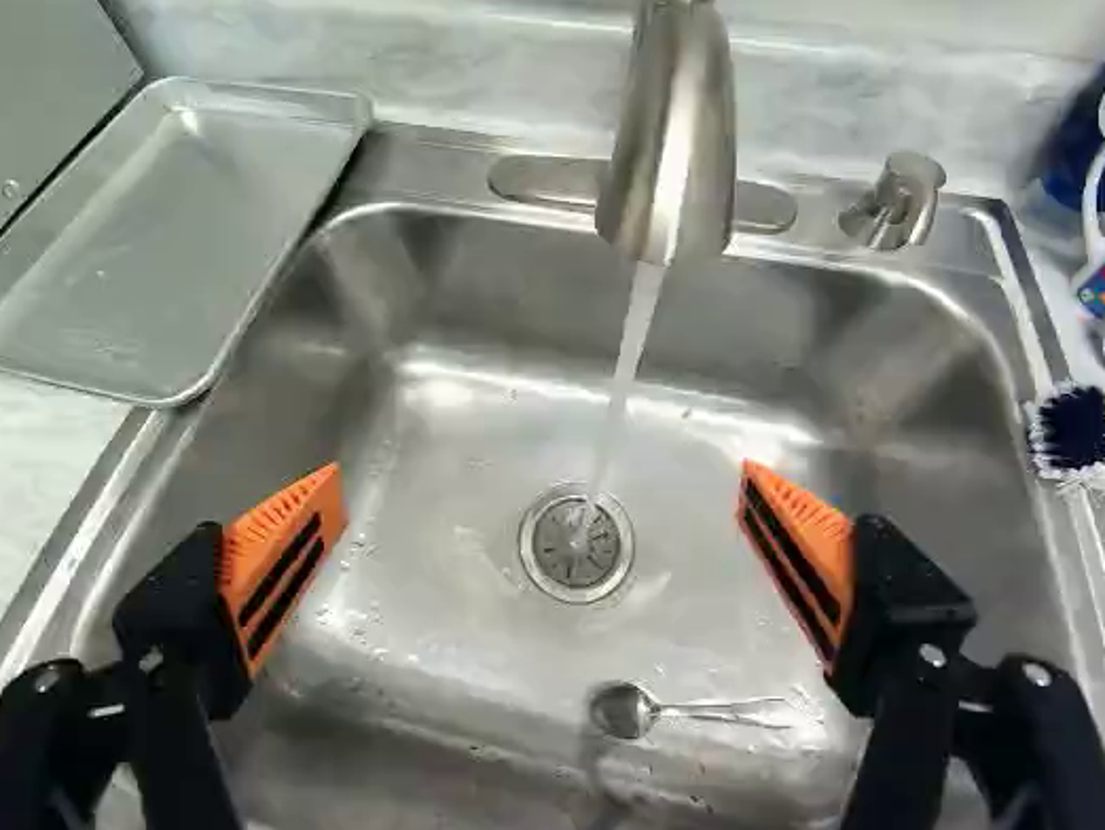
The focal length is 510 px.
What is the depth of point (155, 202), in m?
0.44
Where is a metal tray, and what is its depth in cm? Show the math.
Location: (121, 291)
Opposite edges: (43, 380), (299, 92)
Apparent size = sqrt((299 - 43)^2 + (380 - 92)^2) = 385 px
Actual size ≈ 32.0 cm
Distance from the camera = focal length * actual size / apparent size = 510 * 32.0 / 385 = 42.4 cm
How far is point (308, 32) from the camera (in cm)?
45.0
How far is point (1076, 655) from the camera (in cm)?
26.4
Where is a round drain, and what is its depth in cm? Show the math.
Location: (576, 566)
Opposite edges: (575, 483), (575, 602)
Apparent size = 602 - 483 = 119 px
Actual size ≈ 11.1 cm
Distance from the camera = focal length * actual size / apparent size = 510 * 11.1 / 119 = 47.6 cm
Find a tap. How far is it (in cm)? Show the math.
Location: (892, 217)
Opposite edges: (876, 185), (930, 229)
Apparent size = sqrt((930 - 876)^2 + (229 - 185)^2) = 70 px
Actual size ≈ 5.2 cm
Distance from the camera = focal length * actual size / apparent size = 510 * 5.2 / 70 = 37.9 cm
